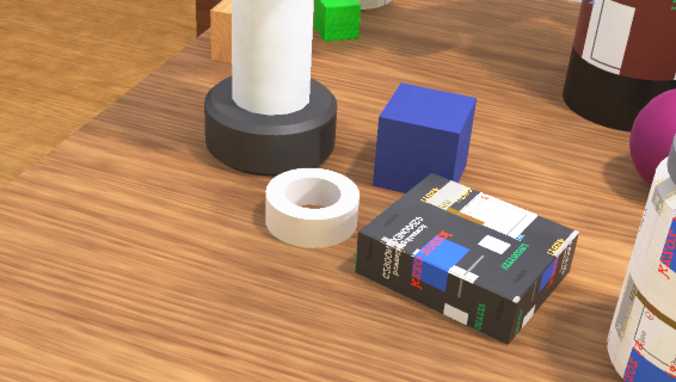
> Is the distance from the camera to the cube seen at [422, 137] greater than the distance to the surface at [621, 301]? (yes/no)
yes
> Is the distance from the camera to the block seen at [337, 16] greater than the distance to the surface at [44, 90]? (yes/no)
no
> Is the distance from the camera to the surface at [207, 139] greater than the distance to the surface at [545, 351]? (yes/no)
yes
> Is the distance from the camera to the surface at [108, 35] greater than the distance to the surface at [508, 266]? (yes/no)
yes
